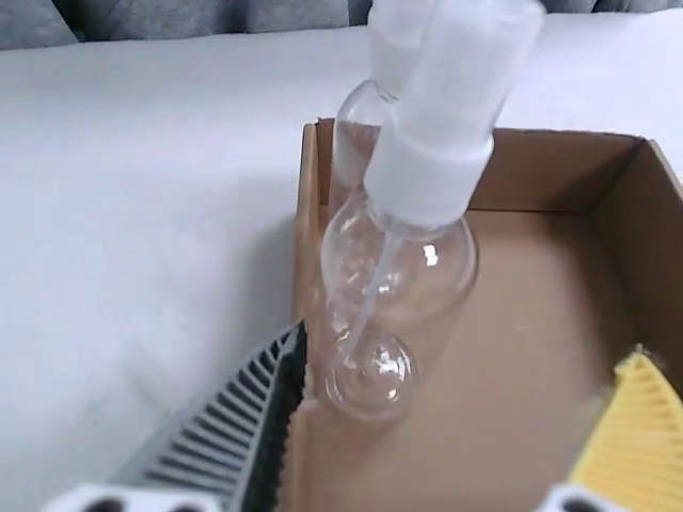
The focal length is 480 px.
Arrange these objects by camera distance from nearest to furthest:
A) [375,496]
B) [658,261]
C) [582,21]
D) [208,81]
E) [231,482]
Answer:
1. [231,482]
2. [375,496]
3. [658,261]
4. [208,81]
5. [582,21]

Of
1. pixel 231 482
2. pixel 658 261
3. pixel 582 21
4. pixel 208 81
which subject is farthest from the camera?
pixel 582 21

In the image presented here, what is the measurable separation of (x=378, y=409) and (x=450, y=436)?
3.3cm

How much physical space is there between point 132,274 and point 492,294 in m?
0.182

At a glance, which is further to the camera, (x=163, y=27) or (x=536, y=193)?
(x=163, y=27)

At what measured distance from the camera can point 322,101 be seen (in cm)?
32.7

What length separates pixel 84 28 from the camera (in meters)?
0.351

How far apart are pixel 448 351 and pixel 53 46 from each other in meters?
0.345

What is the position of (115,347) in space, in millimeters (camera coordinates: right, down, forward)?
(-101, 39, 216)

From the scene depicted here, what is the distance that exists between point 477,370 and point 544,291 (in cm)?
6.1

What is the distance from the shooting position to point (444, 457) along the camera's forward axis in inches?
8.00

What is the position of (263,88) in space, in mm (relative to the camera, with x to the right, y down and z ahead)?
(-55, -118, 333)

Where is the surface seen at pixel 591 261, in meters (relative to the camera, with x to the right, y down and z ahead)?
(0.137, 0.002, 0.266)

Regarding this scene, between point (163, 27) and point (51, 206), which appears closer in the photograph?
point (51, 206)

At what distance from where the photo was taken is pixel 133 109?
0.313 metres

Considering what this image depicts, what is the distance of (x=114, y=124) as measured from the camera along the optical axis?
11.96 inches

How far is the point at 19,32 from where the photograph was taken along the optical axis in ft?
1.083

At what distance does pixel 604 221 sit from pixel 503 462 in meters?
0.152

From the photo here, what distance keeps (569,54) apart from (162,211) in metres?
0.324

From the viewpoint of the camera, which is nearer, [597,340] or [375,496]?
[375,496]

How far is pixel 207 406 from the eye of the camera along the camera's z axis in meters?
0.094

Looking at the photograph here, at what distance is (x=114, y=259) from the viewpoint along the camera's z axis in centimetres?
24.4

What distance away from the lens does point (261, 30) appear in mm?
363
